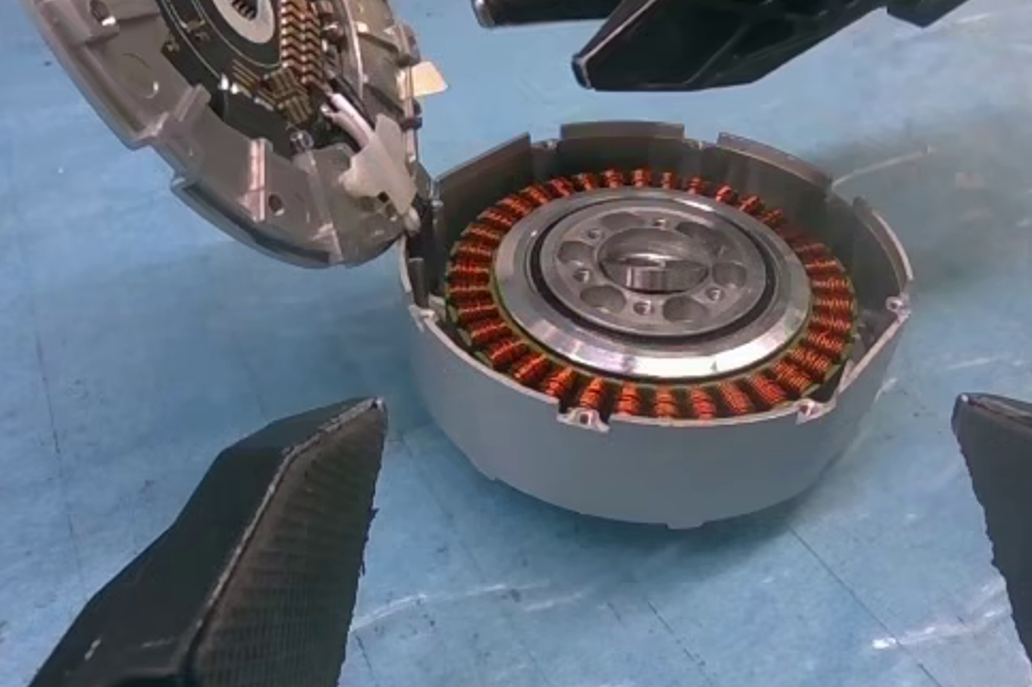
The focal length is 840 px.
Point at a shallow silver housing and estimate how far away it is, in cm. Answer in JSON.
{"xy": [630, 470], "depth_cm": 13.1}
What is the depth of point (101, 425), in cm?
16.7
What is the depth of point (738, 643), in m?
0.137
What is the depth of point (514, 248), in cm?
16.4
